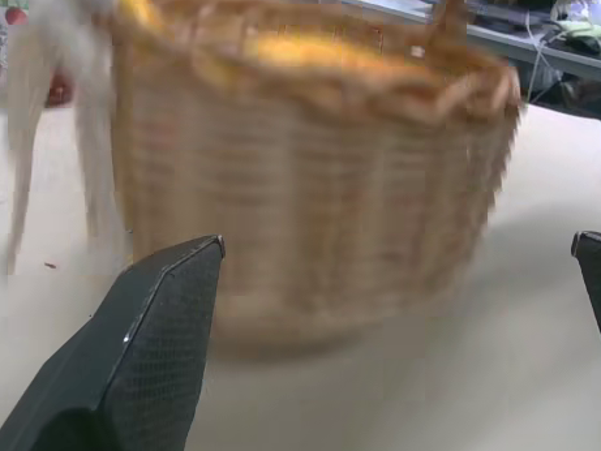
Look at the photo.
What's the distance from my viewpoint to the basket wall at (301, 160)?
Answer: It's about 6.6 inches away.
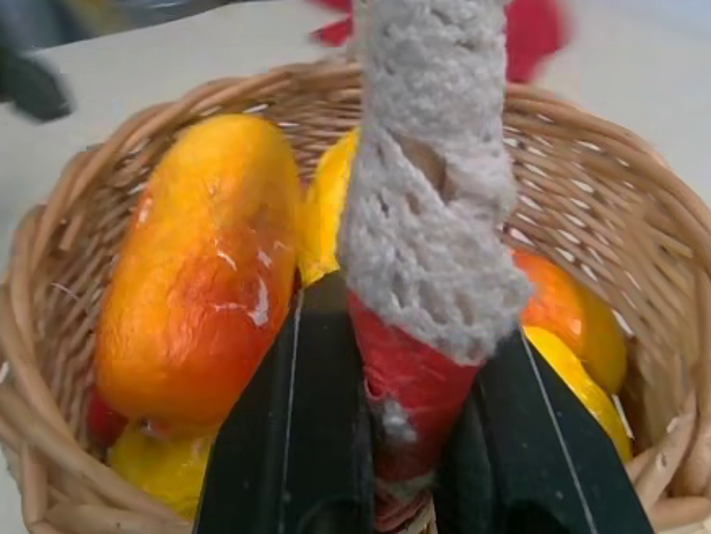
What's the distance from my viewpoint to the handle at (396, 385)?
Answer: It's about 2.5 inches away.
